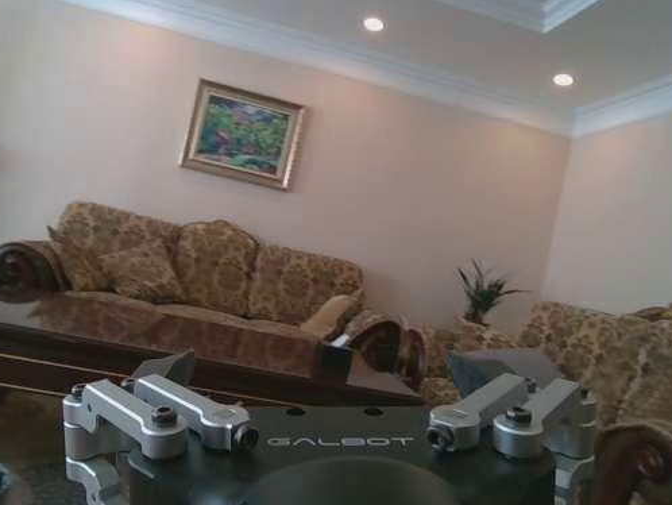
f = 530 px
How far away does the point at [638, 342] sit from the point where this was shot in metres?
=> 2.38 m
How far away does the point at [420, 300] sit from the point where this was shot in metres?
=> 4.13 m
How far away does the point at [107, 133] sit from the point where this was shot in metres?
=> 3.55 m
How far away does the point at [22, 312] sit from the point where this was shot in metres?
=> 1.74 m
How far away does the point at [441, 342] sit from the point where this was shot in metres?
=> 2.79 m
